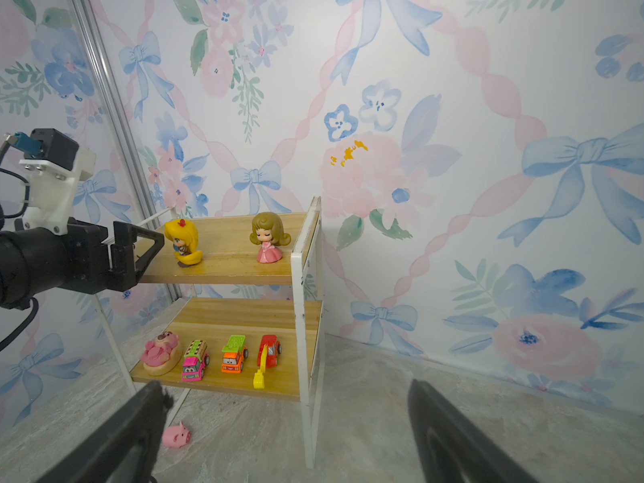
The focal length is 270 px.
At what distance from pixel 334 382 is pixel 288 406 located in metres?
0.102

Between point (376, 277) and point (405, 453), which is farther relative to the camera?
point (376, 277)

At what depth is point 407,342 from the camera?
638 mm

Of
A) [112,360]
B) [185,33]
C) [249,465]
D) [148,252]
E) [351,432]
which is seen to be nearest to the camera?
[148,252]

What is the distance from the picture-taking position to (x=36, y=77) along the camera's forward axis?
1.685 feet

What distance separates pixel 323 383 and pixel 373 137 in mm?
462

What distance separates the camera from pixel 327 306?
683 mm

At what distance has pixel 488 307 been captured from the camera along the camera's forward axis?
0.546 metres

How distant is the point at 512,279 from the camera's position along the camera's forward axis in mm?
513

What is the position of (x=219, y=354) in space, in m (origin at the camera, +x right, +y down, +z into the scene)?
(-0.169, 0.173, 0.424)

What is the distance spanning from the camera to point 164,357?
393 millimetres

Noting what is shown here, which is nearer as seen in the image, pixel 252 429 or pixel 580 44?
pixel 580 44

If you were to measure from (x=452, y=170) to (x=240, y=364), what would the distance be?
450 mm

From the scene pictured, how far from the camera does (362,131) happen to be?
506 mm

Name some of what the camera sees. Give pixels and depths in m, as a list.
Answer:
- pink car (196, 361): 0.383 m
- green-orange car (234, 353): 0.388 m
- red car (272, 349): 0.405 m

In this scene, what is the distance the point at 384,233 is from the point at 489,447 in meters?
0.507

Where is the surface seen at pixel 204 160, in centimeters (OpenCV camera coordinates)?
(-30.0, -19.3, 65.2)

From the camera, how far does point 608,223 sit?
0.441 meters
